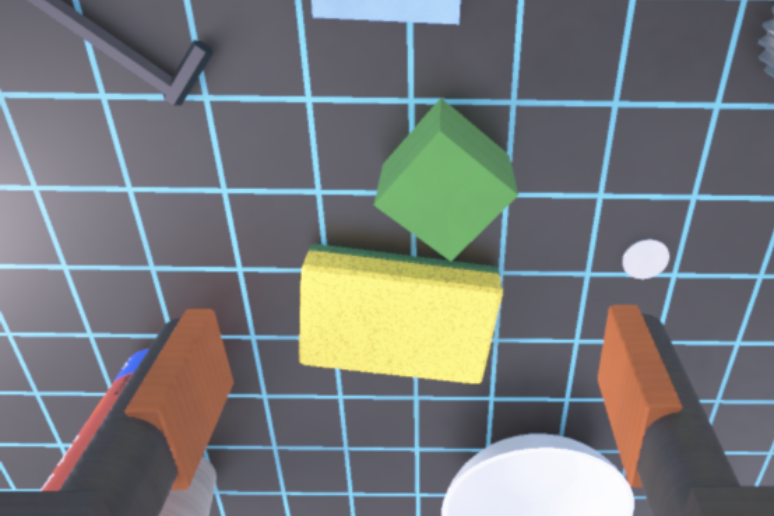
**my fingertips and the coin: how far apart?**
8.5 in

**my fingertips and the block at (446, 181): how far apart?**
4.7 in

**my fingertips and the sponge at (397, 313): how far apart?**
6.8 in

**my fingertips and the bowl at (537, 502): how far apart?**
13.2 in

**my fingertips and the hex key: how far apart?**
8.3 in

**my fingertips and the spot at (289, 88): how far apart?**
7.0 in

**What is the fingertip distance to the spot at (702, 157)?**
8.4 in

